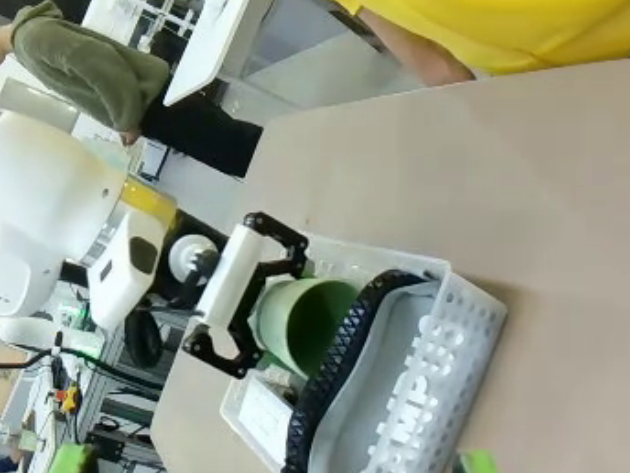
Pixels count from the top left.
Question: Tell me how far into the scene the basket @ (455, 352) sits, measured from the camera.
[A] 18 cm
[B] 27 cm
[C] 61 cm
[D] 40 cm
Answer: D

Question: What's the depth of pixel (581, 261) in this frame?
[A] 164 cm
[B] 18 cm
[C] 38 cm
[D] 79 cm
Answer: C

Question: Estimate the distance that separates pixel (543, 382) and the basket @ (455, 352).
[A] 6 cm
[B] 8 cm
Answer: A

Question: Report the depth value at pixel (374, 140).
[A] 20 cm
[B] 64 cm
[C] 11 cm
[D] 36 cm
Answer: B

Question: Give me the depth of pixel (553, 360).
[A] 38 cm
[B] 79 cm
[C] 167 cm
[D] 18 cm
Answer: A

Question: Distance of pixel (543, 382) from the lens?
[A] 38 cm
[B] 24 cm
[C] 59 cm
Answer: A

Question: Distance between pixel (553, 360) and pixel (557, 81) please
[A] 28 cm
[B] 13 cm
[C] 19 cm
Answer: C

